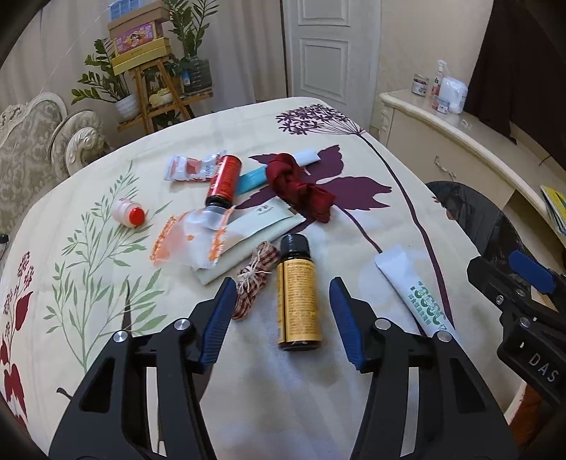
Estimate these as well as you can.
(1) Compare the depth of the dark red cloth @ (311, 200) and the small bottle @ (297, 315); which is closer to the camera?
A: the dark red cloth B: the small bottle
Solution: B
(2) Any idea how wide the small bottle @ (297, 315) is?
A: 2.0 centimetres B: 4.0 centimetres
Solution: A
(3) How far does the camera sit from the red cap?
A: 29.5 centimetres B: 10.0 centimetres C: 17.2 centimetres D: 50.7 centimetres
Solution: C
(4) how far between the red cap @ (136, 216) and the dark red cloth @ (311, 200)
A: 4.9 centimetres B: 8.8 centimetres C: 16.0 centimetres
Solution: C
